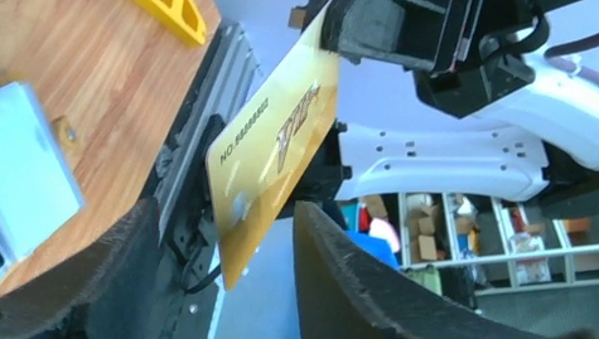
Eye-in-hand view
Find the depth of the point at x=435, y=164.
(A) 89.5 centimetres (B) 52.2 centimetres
B

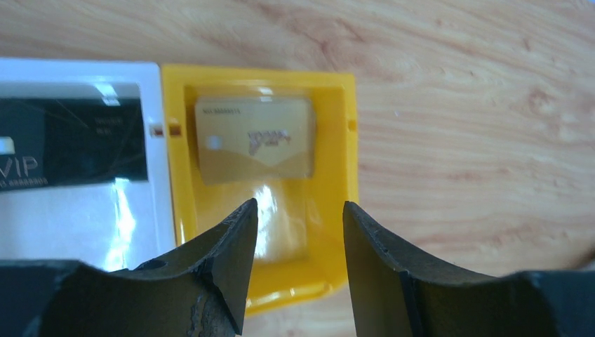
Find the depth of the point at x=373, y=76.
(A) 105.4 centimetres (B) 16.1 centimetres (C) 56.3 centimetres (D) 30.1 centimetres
D

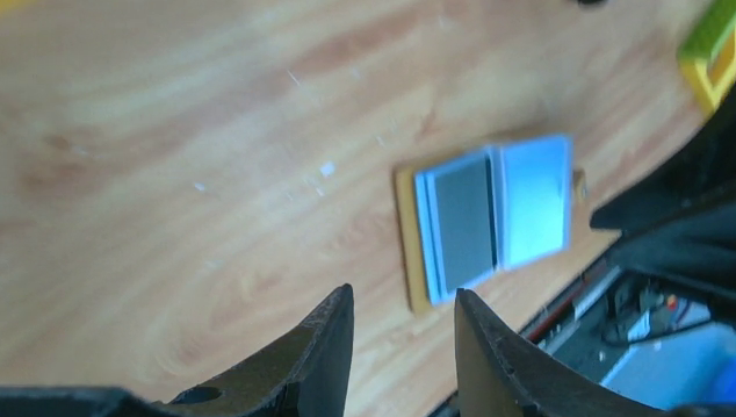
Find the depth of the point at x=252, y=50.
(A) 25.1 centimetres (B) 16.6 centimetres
A

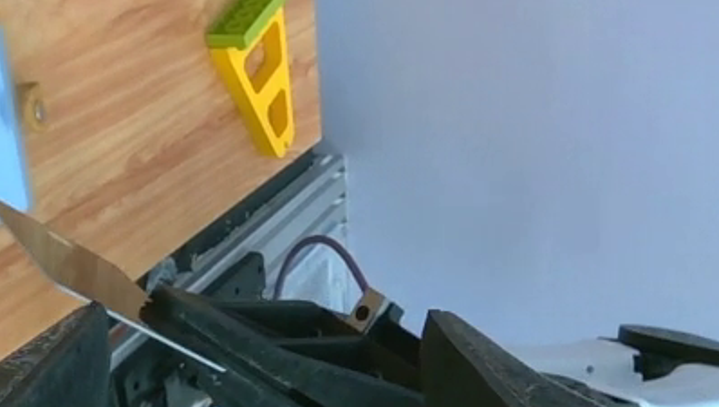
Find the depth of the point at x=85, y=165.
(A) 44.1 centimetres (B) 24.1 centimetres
A

